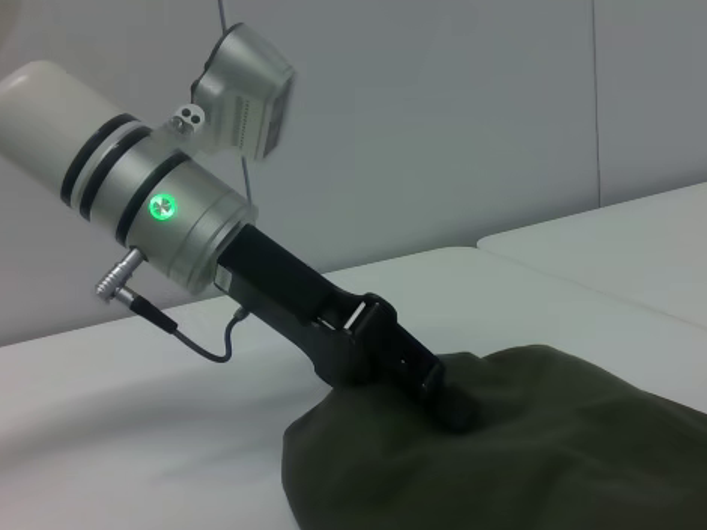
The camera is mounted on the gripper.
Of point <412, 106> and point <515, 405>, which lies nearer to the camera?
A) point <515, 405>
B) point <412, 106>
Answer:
A) point <515, 405>
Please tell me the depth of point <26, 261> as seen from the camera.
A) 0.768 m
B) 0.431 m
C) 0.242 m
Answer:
A) 0.768 m
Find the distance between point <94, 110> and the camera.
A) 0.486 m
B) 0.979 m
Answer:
A) 0.486 m
